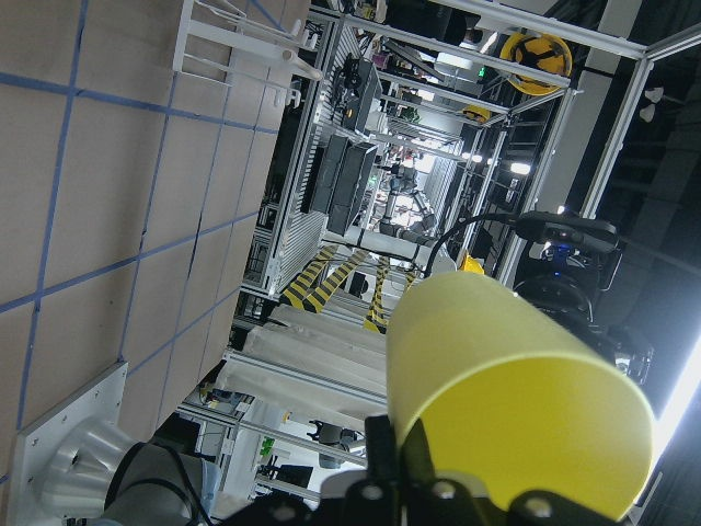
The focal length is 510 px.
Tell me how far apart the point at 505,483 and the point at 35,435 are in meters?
0.698

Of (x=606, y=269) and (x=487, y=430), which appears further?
(x=606, y=269)

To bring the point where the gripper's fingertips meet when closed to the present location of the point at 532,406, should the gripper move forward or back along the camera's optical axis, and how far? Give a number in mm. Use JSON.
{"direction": "forward", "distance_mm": 27}

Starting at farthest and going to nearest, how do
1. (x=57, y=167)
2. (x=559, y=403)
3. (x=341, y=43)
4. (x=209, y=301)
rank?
(x=341, y=43) > (x=209, y=301) > (x=57, y=167) > (x=559, y=403)

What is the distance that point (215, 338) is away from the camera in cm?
147.4

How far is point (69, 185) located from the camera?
60.5cm

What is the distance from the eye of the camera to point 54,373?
690 millimetres

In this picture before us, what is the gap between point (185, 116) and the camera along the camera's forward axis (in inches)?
33.69

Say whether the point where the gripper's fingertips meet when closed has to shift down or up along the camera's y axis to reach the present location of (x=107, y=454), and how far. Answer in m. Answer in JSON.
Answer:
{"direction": "down", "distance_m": 0.230}

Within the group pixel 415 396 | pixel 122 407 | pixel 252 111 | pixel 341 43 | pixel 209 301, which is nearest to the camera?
pixel 415 396

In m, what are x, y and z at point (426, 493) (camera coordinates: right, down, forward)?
(0.016, 0.051, 0.113)

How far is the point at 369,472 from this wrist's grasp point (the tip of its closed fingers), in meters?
0.038

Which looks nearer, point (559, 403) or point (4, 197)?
point (559, 403)

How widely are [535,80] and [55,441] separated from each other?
6.762 ft

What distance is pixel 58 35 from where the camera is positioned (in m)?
0.512

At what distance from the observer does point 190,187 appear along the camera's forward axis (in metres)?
0.964

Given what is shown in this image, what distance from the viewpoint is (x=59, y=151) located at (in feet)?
1.866

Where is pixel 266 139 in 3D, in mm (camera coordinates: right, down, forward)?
(-237, -342, 1388)

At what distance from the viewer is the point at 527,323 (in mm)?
151

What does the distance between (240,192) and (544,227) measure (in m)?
0.973

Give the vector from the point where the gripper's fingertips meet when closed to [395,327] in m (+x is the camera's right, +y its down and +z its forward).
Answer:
(0.004, -0.034, 0.034)

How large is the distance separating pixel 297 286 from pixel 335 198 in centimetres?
45.8

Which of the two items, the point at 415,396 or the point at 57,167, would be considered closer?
the point at 415,396

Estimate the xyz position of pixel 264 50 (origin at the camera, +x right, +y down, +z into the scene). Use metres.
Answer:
(-0.130, -0.312, 0.740)

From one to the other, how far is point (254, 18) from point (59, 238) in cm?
63.7

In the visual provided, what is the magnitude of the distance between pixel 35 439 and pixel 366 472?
723mm

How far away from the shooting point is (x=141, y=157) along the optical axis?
751 millimetres
